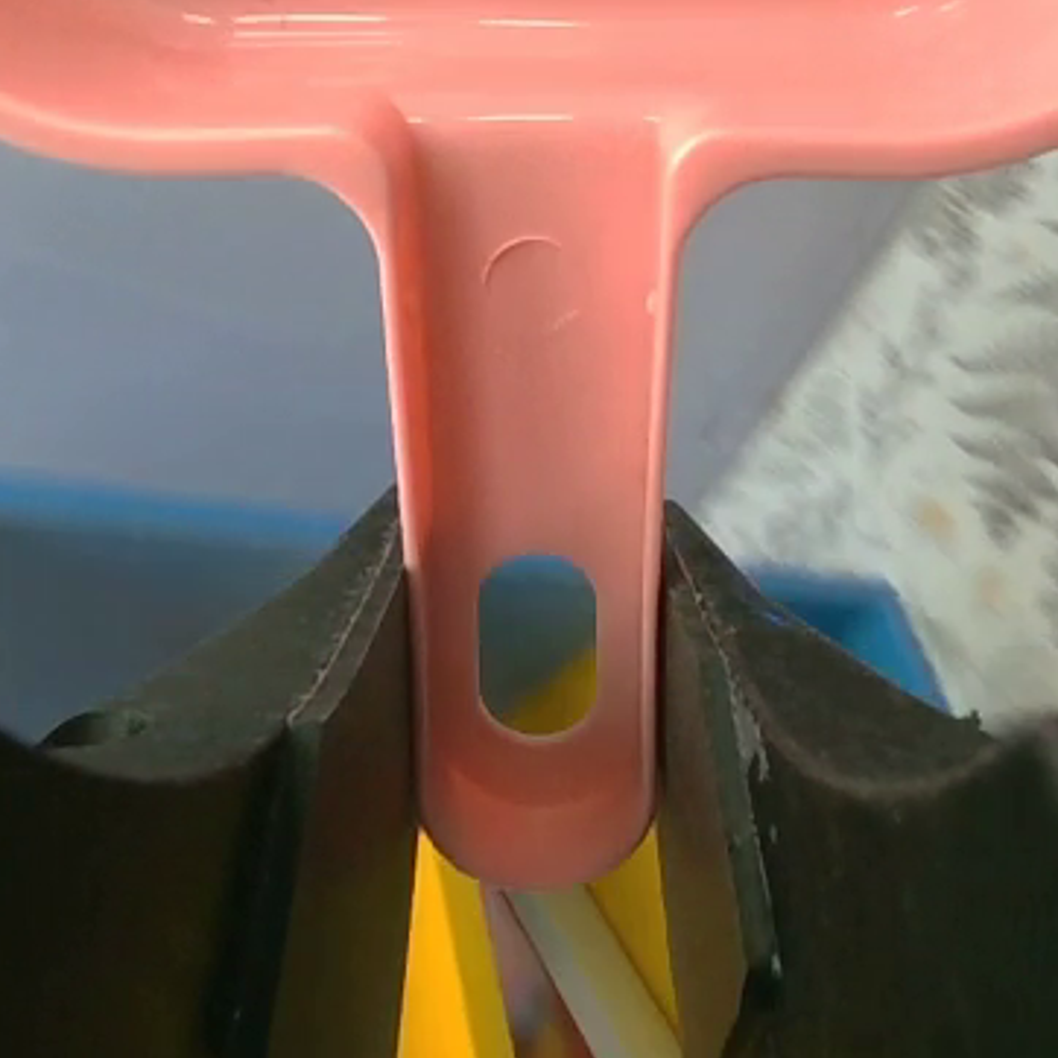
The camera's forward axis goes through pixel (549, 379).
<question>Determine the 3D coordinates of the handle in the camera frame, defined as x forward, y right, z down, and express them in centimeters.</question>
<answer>(10.6, -0.2, -1.2)</answer>
